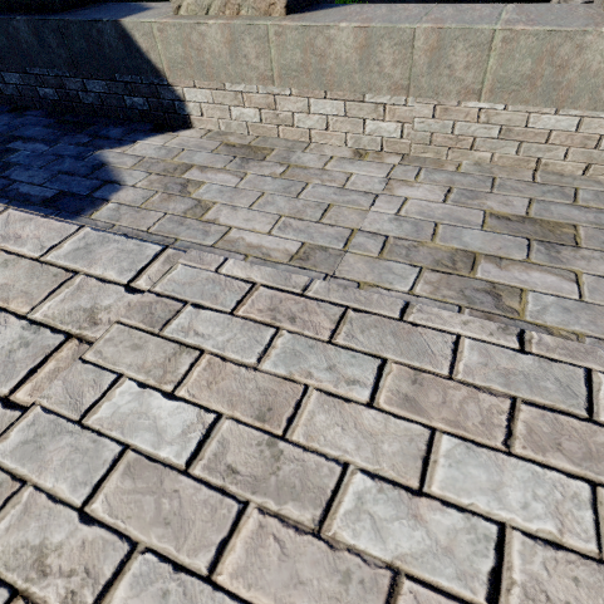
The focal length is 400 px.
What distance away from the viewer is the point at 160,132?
4.73m

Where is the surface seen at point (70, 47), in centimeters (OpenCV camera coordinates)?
(-267, -295, 476)

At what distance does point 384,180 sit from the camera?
3.57m

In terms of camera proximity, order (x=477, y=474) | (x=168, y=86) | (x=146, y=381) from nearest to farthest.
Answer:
(x=477, y=474) < (x=146, y=381) < (x=168, y=86)

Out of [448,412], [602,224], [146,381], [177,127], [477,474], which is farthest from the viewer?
[177,127]

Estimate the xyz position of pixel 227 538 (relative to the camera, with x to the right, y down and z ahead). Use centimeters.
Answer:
(-13, 41, 69)

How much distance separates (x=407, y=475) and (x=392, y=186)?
3132 millimetres

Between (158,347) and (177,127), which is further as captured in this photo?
(177,127)

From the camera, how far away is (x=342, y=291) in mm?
1105

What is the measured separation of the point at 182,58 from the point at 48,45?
1947 mm

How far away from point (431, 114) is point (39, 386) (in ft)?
12.1

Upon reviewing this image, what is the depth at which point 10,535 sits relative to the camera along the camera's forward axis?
0.72m

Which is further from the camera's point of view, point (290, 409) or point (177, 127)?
point (177, 127)

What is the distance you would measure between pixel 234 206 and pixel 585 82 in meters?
2.87

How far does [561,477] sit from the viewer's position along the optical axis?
71cm

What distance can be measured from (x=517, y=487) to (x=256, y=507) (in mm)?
470

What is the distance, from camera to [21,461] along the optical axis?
0.82m

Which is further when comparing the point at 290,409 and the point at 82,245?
the point at 82,245

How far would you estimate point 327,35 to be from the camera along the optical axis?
3.51m

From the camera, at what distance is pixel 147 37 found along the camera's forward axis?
426 cm

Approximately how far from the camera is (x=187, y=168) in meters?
4.08

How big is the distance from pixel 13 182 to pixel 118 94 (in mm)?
1697

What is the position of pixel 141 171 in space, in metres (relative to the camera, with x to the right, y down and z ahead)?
(-1.59, -1.29, 4.05)
